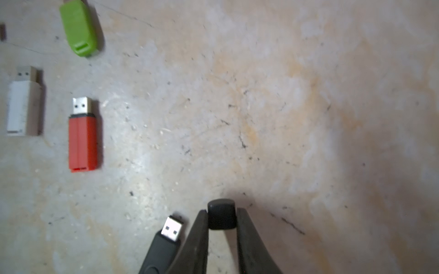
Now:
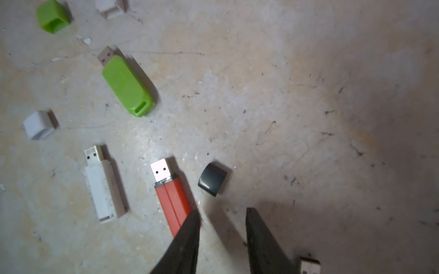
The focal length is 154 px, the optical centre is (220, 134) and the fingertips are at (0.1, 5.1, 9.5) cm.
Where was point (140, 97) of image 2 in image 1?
[85, 39]
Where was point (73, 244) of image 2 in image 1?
out of view
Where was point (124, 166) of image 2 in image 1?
[52, 94]
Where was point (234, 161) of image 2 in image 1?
[146, 120]
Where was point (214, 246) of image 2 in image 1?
[104, 188]
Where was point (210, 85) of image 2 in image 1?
[149, 52]
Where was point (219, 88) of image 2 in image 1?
[155, 57]
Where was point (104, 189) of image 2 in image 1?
[22, 106]
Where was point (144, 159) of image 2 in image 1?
[72, 94]
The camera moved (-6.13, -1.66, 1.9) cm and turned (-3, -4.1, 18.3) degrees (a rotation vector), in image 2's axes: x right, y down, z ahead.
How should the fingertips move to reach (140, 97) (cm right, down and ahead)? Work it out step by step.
In image 1: (85, 39)
Lens distortion: small
Without the rotation = (85, 39) rotated by (3, 4.1, -18.3) degrees = (77, 79)
Disparity in x = 77 − 140 = -63 px
Pixels from centre = 77 − 220 = -143 px
Depth = (focal length × move right − pixels from centre × move ahead) / disparity = (154 × (-6.13) − (-143) × 1.9) / (-63) = (-944.02 − (-271.7)) / (-63) = -672.32 / (-63) = 10.7 cm
Right of the camera = (x − centre x) × depth / focal length = (140 − 220) × 10.7 / 154 = -5.6 cm
Down from the camera = (y − centre y) × depth / focal length = (97 − 134) × 10.7 / 154 = -2.6 cm
From the fingertips = (right, down, depth) − fingertips = (-5.6, -2.6, 10.7) − (0.1, 5.1, 9.5) = (-5.7, -7.7, 1.2) cm
Between the fingers? no
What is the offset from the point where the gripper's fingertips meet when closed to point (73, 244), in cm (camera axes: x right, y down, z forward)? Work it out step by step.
In image 1: out of view, so can't triangulate
Depth by eye ≈ 12.5 cm
Right of the camera ≈ -12.1 cm
Down from the camera ≈ 8.3 cm
From the fingertips = (right, down, depth) − fingertips = (-12.1, 8.3, 12.5) − (0.1, 5.1, 9.5) = (-12.2, 3.2, 3.0) cm
Between the fingers? no
